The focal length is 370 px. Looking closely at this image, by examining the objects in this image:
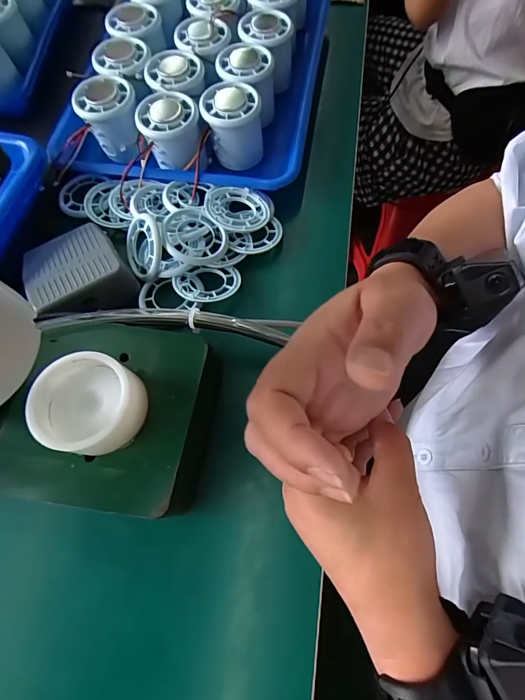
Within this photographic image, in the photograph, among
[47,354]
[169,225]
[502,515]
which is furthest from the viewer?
[169,225]

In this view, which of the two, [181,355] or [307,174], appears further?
[307,174]

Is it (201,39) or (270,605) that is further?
(201,39)

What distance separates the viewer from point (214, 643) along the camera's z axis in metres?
0.24

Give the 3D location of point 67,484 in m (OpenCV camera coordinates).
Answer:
(-0.119, 0.084, 0.245)

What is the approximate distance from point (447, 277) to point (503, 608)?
0.17 meters

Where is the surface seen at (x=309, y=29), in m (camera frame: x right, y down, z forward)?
(0.068, -0.435, 0.495)

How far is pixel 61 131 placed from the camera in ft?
1.25

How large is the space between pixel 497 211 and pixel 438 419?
17.3 cm

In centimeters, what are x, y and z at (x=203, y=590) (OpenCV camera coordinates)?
(-3.8, 16.4, 25.5)

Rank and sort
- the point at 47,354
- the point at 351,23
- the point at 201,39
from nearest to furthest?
the point at 47,354 → the point at 201,39 → the point at 351,23

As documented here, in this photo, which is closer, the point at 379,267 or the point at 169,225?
the point at 379,267

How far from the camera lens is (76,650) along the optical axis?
10.18 inches

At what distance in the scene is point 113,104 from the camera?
13.95 inches

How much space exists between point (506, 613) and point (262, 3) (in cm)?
55.3

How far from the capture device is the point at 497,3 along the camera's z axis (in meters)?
0.46

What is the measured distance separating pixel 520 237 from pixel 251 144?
0.859ft

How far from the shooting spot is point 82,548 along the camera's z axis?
0.892ft

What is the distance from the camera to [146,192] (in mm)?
358

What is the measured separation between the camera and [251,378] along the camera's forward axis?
1.049 feet

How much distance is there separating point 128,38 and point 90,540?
18.15 inches

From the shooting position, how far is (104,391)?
0.25 meters

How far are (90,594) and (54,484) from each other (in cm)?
8.6
